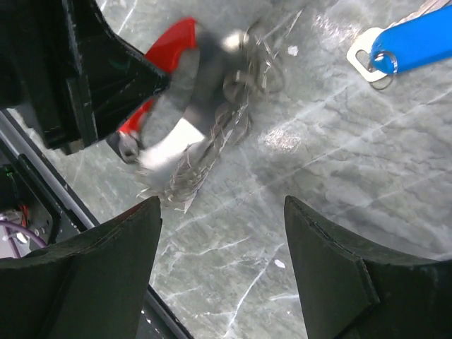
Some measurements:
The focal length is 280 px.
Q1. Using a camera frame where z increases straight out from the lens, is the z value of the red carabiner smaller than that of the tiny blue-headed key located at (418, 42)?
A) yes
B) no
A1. B

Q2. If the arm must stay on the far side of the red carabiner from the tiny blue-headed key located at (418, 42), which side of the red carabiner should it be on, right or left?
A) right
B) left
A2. B

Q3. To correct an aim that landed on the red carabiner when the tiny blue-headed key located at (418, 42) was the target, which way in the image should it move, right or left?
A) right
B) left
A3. A

